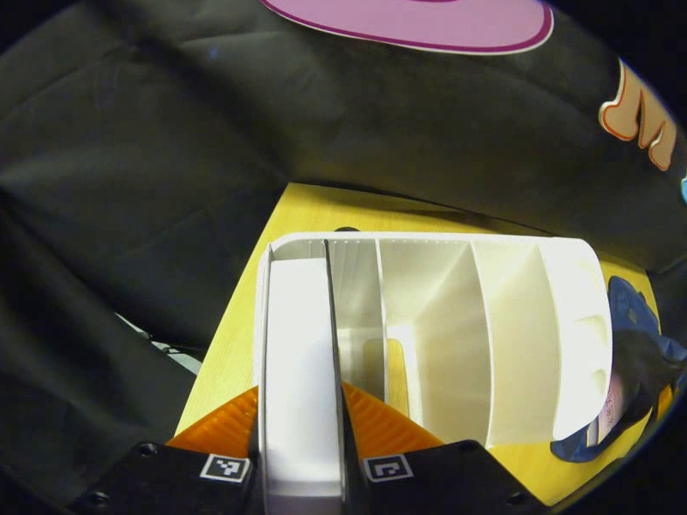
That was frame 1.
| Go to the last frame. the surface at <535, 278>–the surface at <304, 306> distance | 221 mm |
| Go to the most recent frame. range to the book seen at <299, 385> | 103 mm |
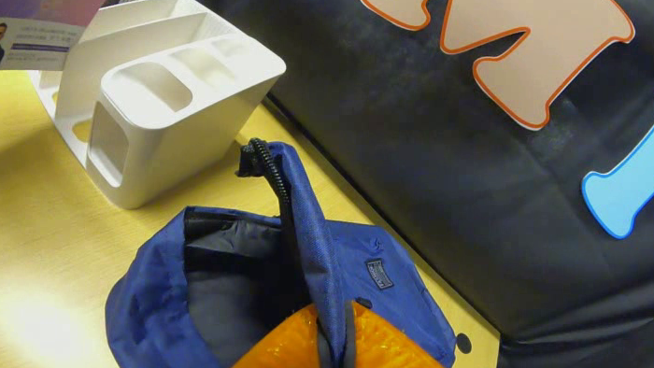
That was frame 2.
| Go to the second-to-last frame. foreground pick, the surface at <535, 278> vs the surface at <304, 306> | The surface at <304, 306> |
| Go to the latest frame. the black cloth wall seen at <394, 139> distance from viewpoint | 500 mm |
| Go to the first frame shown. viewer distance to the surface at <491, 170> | 297 mm |
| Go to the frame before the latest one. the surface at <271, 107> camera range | 238 mm |
